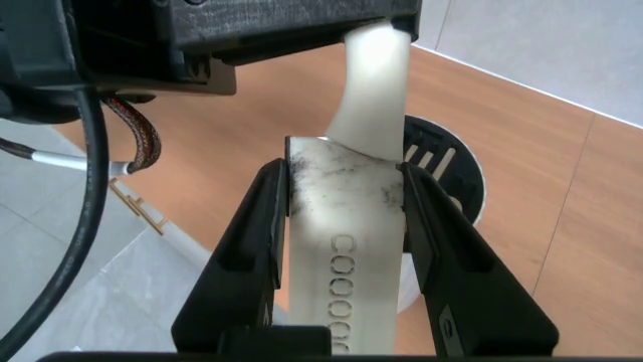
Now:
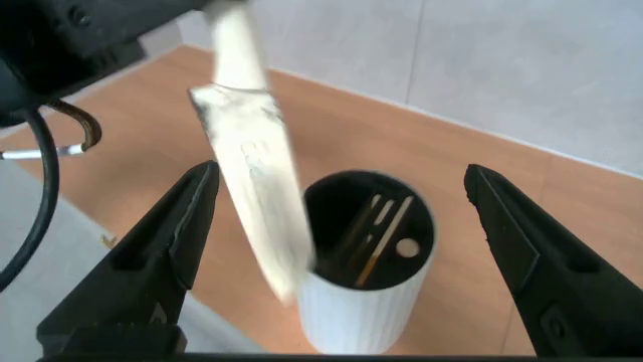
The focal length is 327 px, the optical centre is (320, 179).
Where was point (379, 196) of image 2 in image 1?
[415, 147]
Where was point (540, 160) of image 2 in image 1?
[581, 120]
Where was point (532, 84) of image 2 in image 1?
[592, 30]
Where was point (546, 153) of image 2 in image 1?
[589, 112]
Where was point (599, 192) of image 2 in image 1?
out of view
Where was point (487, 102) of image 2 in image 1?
[533, 50]
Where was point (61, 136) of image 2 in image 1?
hidden
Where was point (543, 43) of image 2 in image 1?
out of view
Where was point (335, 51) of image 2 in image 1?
out of view
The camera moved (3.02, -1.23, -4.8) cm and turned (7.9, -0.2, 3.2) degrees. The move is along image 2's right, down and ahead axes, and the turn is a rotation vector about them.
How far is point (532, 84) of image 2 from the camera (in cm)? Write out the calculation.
Same point in image 1: (592, 30)
Lens distortion: small
With the camera's turn undone = (592, 30) rotated by (-7.9, 0.2, -3.2) degrees = (572, 67)
Parallax in x = 572 - 532 = 40 px
Pixels from centre = 572 - 320 = 252 px
Depth = (focal length · move right - pixels from centre · move ahead) / parallax = (327 · 3.02 - 252 · (-4.8)) / 40 = (987.54 - (-1209.6)) / 40 = 2197.14 / 40 = 54.9 cm
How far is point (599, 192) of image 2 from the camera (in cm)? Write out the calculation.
Same point in image 1: out of view, so can't triangulate
Depth ≈ 54.1 cm
